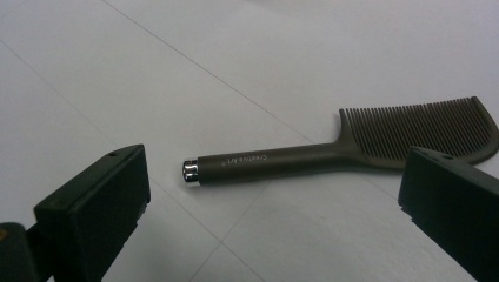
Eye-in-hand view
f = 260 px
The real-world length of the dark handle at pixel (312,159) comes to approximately 10.5 cm.
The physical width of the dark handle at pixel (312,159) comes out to 1.8 cm.
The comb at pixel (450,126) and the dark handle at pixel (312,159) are 10.5 cm apart.
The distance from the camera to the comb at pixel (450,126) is 18.0 cm.
